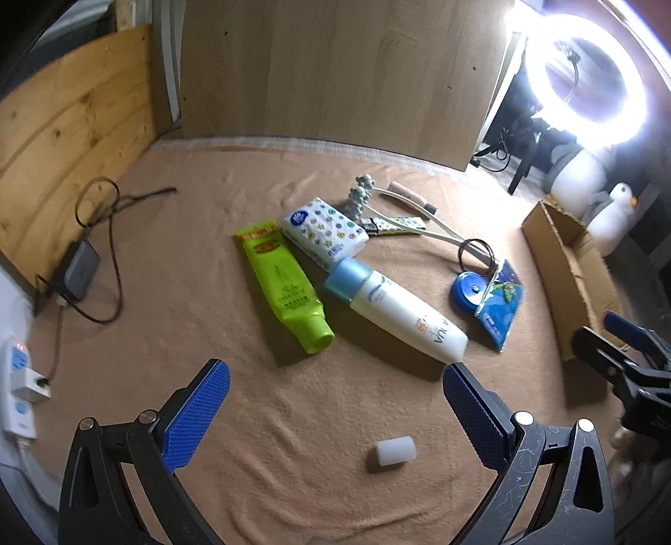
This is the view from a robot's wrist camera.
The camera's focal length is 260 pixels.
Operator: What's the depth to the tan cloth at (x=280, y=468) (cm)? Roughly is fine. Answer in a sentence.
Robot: The camera sees the tan cloth at (x=280, y=468) at a depth of 16 centimetres.
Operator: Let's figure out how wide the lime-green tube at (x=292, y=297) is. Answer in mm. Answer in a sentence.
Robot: Measured across, the lime-green tube at (x=292, y=297) comes to 42 millimetres.
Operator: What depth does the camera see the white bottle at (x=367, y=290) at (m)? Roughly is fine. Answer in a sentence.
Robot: The range from the camera to the white bottle at (x=367, y=290) is 0.22 metres.
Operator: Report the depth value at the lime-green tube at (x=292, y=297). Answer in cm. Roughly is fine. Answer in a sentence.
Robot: The depth of the lime-green tube at (x=292, y=297) is 23 centimetres.
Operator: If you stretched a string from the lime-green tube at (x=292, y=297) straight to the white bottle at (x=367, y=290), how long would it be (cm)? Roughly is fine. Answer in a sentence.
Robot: Measured in 3D, the distance from the lime-green tube at (x=292, y=297) to the white bottle at (x=367, y=290) is 7 centimetres.
